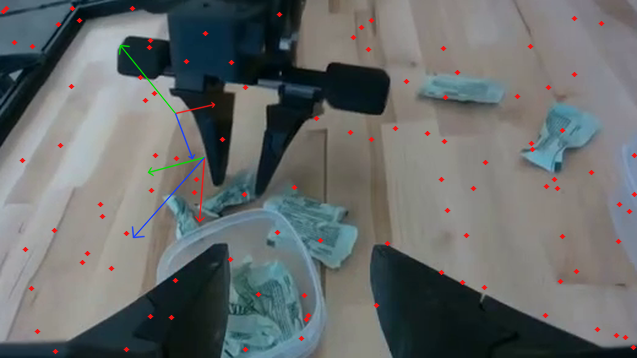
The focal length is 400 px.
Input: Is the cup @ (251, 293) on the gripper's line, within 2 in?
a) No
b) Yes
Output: a
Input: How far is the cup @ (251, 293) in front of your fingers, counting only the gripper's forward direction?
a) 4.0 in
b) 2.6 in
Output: a
